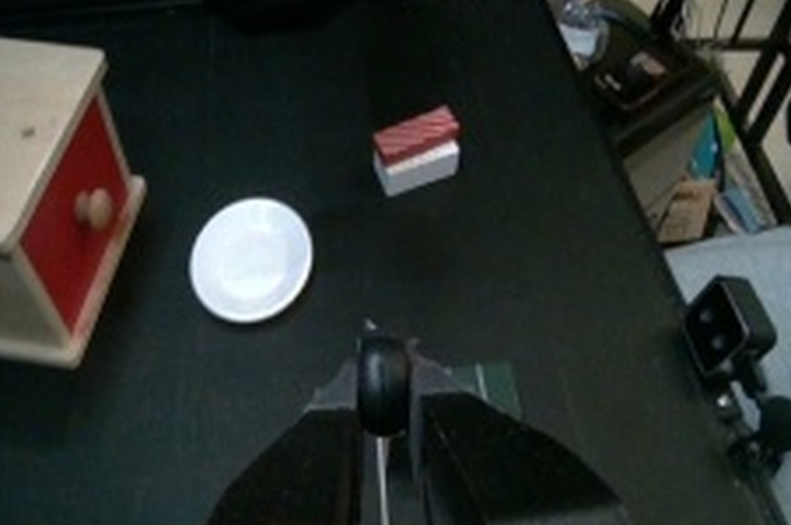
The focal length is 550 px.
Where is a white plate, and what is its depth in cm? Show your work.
Location: (250, 260)
Edges: (190, 260), (309, 260)
Apparent span = 309 - 190 = 119 px
Actual span ~ 9.7 cm
Depth = focal length * actual span / apparent span = 550 * 9.7 / 119 = 44.8 cm
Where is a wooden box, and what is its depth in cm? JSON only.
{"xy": [29, 194], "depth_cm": 33.5}
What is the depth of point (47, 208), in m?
0.361
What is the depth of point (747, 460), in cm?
38.2
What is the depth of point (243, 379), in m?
0.401
